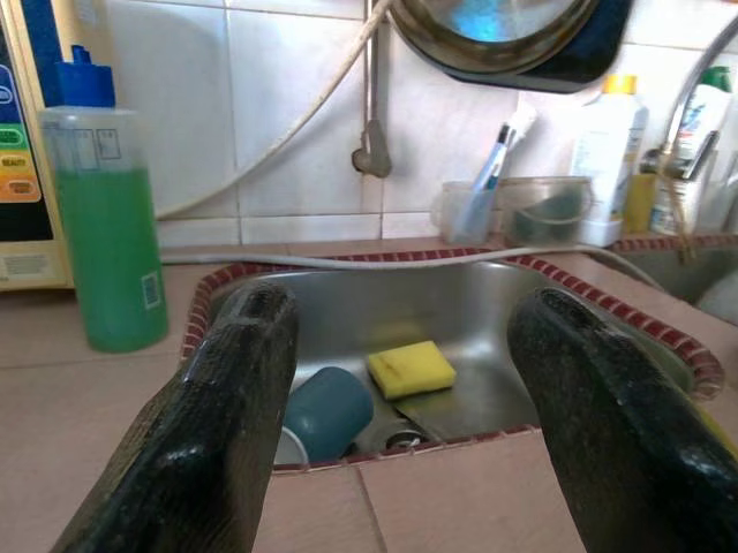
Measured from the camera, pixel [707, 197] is 28.2 inches away.
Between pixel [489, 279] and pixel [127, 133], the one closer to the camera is pixel [127, 133].
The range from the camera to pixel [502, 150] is 22.3 inches.
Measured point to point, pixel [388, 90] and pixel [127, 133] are 14.2 inches apart.
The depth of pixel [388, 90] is 23.0 inches.
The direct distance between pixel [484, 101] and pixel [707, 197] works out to 15.6 inches.
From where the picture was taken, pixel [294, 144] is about 22.6 inches away.
